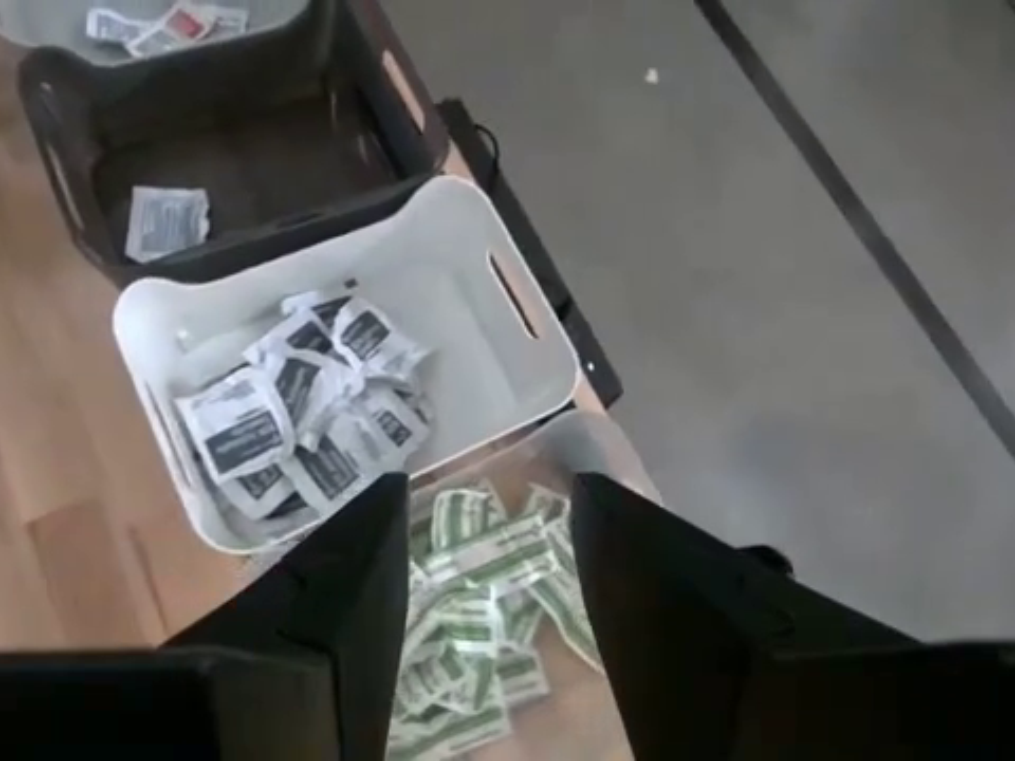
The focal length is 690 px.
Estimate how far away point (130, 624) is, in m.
0.340
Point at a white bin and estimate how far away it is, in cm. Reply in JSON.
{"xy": [426, 261], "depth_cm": 41.8}
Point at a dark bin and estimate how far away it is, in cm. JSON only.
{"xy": [261, 117], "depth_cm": 44.2}
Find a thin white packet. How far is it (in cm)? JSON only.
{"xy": [237, 421], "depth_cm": 35.0}
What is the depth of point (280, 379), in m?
0.360
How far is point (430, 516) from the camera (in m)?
0.354
